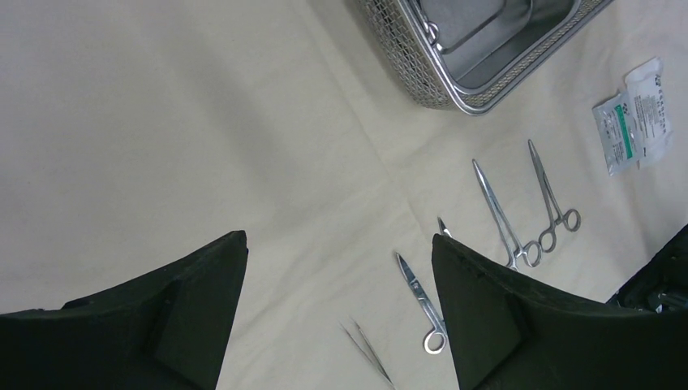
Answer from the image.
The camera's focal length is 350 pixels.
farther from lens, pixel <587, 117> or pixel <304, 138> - pixel <587, 117>
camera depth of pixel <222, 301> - 12.0 centimeters
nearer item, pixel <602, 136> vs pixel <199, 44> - pixel <199, 44>
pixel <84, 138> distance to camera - 23.2 centimeters
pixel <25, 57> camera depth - 21.4 centimeters
